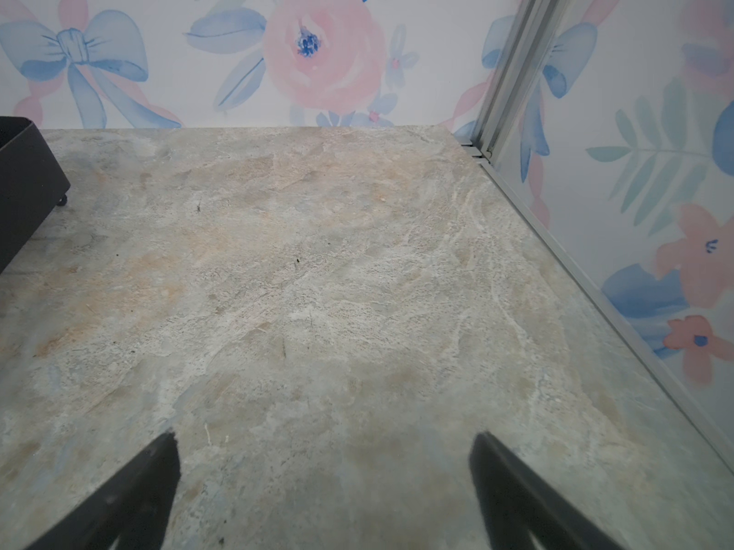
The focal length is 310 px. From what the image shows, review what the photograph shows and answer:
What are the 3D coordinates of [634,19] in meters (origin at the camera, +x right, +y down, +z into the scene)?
(0.230, -0.209, 0.306)

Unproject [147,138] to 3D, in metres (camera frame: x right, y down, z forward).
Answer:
(-0.259, -0.151, 0.331)

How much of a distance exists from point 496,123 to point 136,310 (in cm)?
47.1

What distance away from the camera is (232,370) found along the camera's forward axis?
0.585ft

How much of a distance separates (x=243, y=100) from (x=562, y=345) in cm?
40.7

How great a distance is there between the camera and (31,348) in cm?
16.3

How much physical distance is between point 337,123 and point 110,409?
0.387m

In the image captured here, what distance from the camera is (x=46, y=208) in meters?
0.203

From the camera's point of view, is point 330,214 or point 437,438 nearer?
point 437,438

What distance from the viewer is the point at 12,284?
187 millimetres

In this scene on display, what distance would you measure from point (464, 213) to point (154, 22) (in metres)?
0.373

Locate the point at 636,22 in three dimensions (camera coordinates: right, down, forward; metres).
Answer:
(0.230, -0.205, 0.305)

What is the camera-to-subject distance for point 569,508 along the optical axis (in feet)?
0.232

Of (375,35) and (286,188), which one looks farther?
(375,35)

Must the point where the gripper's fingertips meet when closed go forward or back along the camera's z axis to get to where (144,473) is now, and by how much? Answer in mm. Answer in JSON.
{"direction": "back", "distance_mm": 29}

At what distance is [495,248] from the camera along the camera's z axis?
0.290 metres

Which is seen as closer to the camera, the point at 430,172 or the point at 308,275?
the point at 308,275

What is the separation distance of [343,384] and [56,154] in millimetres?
382

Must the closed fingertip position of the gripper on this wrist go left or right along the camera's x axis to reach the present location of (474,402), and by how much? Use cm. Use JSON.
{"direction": "right", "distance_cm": 7.6}

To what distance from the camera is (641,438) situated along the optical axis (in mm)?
199

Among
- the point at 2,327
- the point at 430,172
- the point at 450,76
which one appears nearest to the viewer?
the point at 2,327

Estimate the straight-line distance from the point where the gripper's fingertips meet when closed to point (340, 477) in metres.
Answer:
0.076

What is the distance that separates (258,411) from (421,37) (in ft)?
1.364

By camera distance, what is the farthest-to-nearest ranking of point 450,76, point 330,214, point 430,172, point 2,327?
1. point 450,76
2. point 430,172
3. point 330,214
4. point 2,327

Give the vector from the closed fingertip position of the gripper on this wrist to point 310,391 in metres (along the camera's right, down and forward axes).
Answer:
(-0.020, 0.014, 0.086)

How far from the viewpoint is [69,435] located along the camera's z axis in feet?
0.461

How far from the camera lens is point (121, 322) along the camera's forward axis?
184mm
